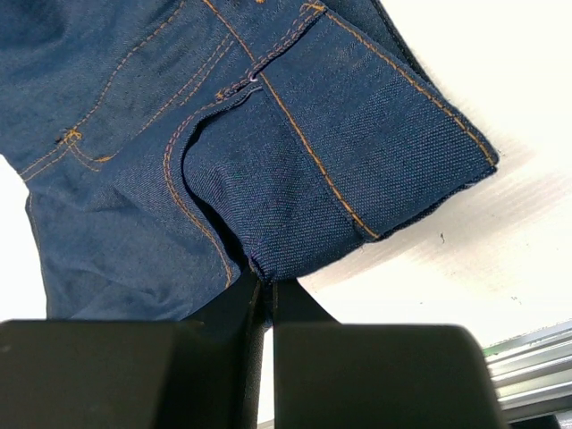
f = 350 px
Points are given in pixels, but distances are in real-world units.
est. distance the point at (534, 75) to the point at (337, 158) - 0.114 meters
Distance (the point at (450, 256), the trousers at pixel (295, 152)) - 0.129 meters
